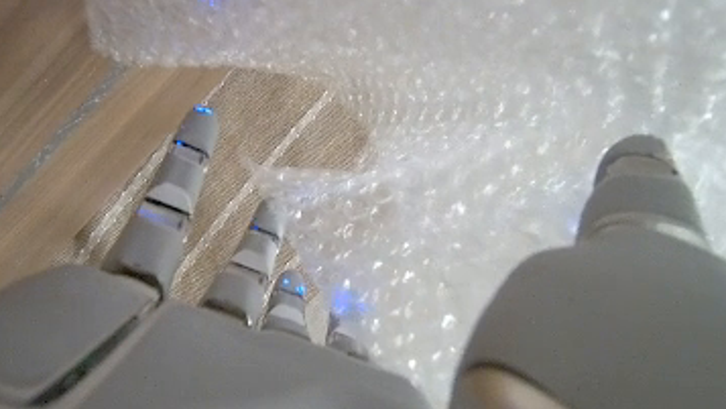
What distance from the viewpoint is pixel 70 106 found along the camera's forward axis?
26.8 cm

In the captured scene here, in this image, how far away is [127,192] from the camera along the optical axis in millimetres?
559

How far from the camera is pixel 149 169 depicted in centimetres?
56.6

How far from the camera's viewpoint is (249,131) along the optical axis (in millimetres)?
579

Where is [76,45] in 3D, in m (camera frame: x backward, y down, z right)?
(-0.222, -0.074, -0.146)

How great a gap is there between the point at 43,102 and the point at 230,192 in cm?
35.1

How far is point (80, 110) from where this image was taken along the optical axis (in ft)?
0.932

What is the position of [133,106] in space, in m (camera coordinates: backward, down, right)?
(-0.359, -0.073, -0.188)

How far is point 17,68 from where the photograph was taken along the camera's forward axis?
0.195 m

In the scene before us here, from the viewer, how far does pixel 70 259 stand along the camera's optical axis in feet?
1.812

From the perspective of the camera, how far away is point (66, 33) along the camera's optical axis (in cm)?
20.6

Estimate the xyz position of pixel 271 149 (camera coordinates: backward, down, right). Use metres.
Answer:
(-0.588, -0.065, -0.122)

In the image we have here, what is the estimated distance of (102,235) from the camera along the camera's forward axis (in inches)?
21.99
